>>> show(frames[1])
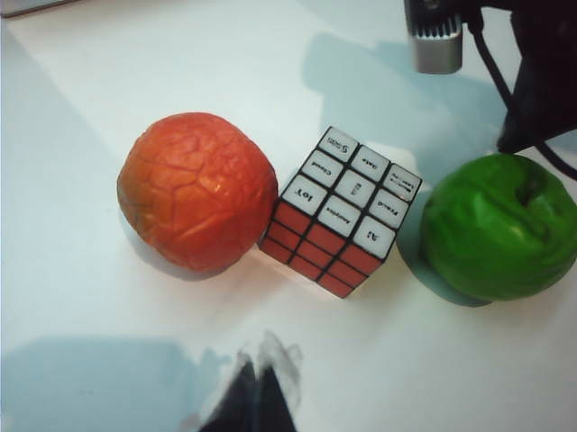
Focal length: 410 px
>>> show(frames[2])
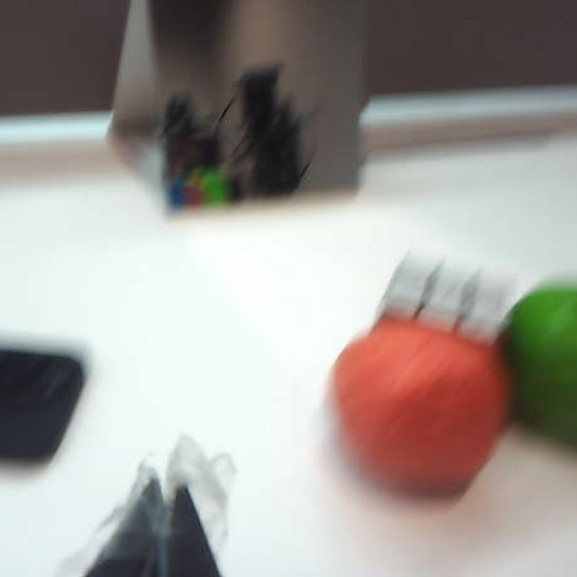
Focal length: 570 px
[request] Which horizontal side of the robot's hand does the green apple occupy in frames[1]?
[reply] right
